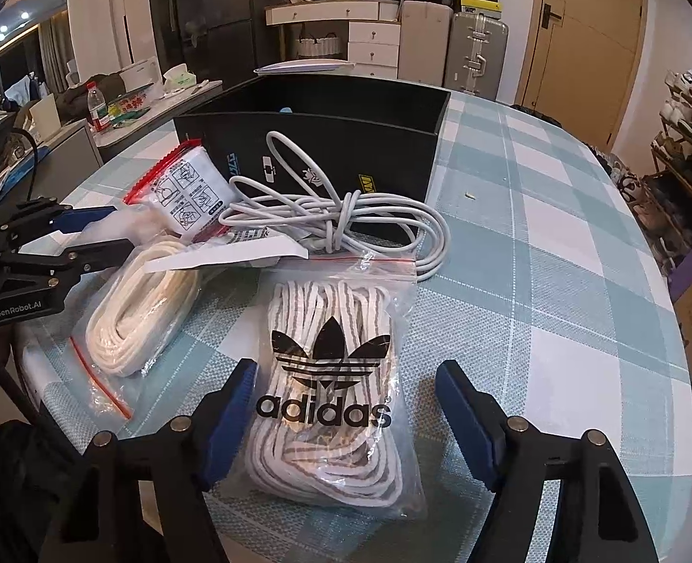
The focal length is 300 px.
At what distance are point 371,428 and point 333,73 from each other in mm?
558

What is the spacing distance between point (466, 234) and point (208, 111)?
0.215 metres

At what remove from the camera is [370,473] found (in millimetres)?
81

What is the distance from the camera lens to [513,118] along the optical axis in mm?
404

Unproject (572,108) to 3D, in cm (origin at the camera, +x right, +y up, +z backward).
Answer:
(176.0, 137.8, -150.1)

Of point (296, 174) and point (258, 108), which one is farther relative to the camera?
point (258, 108)

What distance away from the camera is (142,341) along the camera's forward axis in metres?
0.116

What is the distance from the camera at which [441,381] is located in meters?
0.108

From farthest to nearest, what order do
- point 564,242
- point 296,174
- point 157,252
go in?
point 564,242, point 296,174, point 157,252

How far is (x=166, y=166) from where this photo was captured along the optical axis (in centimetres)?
15.3

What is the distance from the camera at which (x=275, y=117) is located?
14.4 centimetres

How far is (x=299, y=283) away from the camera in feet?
0.437

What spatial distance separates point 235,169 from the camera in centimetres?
18.2

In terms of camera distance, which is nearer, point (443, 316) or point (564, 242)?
point (443, 316)

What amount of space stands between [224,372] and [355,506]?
0.083m

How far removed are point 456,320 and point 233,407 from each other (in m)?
0.115

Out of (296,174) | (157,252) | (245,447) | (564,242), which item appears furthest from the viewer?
(564,242)

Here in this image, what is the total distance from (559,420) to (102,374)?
0.767 ft

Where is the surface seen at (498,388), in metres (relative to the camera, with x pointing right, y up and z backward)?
(0.073, -0.051, -0.122)

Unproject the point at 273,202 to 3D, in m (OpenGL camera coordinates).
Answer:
(-0.047, 0.051, -0.185)

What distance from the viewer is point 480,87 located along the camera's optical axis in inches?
55.80

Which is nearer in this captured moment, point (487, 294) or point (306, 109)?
point (487, 294)

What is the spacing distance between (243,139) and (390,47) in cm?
195.2
